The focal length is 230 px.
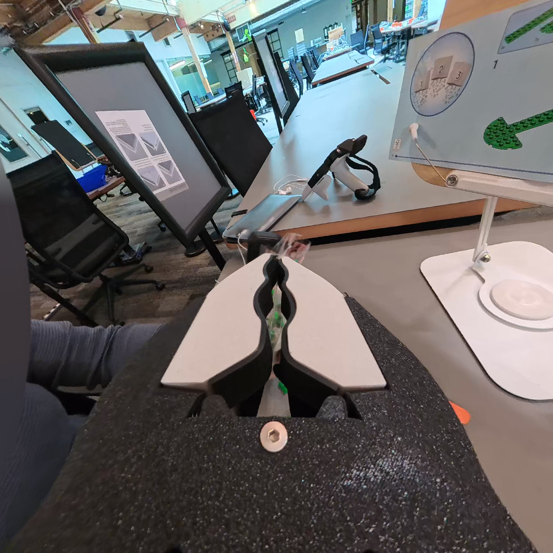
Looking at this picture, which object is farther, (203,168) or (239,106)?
(239,106)

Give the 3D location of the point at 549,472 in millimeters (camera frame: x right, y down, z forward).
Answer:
(233, 168, 198)

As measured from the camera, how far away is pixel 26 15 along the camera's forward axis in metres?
4.375

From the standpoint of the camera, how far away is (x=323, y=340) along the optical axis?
0.076 meters

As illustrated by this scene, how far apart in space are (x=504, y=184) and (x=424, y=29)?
626.9 centimetres

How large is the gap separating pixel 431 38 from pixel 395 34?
6841 mm

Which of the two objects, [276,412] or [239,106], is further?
[239,106]

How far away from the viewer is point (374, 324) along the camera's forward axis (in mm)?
83

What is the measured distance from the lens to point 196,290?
5.738ft

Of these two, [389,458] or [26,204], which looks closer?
[389,458]

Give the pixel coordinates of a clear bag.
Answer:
(276,317)

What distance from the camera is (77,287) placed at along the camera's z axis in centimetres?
240.2

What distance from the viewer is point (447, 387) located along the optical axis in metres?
0.262

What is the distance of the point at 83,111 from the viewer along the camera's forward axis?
32.9 centimetres

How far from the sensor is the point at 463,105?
24.2cm

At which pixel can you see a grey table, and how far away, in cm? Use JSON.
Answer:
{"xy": [374, 287], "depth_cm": 39.1}

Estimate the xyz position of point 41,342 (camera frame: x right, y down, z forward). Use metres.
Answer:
(-0.343, 0.097, 0.339)

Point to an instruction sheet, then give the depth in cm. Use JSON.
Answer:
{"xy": [478, 98], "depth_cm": 23.0}

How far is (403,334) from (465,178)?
19.9 cm

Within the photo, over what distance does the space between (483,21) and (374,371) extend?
1.110ft
